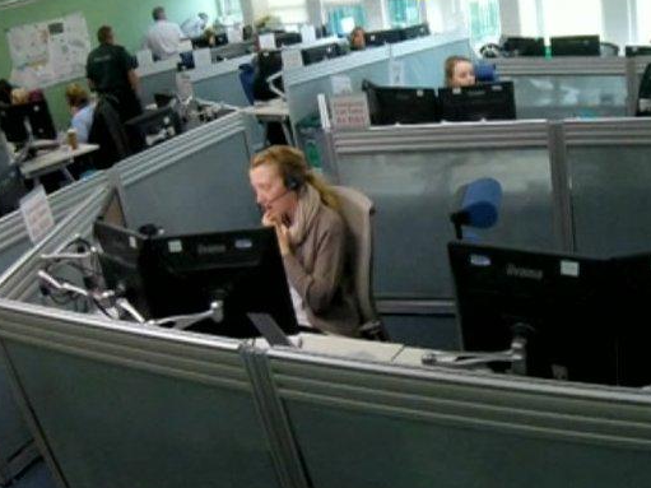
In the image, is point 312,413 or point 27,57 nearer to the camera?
point 312,413

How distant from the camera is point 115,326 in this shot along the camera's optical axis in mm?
2621

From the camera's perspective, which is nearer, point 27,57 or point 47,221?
point 47,221

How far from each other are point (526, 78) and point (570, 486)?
5.65m

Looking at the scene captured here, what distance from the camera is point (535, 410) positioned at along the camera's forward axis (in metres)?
1.96

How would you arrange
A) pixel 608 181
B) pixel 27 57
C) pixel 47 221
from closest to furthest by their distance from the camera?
pixel 47 221
pixel 608 181
pixel 27 57

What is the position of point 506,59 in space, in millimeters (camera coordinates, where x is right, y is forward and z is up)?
(1499, 7368, 1532)

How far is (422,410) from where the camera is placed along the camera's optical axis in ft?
6.92

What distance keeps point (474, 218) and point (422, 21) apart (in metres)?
10.2

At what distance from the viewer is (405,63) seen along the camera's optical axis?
8.44 meters

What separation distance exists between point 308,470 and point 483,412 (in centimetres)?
64

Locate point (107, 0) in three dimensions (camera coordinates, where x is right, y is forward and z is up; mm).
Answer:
(-3429, 14559, 3855)

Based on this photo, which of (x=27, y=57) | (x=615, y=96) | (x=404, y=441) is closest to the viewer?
(x=404, y=441)

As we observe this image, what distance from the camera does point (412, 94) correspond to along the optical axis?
582 centimetres

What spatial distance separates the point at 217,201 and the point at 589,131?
2212 millimetres

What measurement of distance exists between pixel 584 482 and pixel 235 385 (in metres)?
0.94

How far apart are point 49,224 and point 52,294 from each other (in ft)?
1.95

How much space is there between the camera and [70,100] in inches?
342

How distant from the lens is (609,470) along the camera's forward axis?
195 centimetres

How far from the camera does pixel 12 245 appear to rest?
13.9 ft

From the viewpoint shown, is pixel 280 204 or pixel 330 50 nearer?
pixel 280 204

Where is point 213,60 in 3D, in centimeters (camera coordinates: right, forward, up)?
(-133, 1090, 219)

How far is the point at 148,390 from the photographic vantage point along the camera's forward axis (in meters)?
2.66
